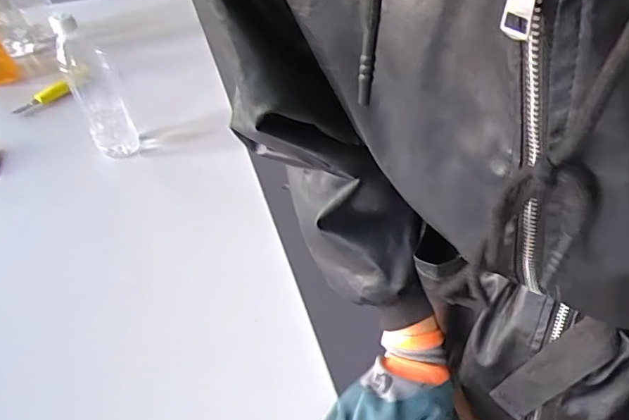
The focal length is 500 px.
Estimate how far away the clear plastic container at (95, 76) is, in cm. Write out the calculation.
Edges: (61, 13), (127, 157)
Physical size: about 24.3 cm
Apparent size = sqrt((127 - 61)^2 + (157 - 13)^2) = 158 px
Distance = focal length * physical size / apparent size = 500 * 24.3 / 158 = 76.9 cm
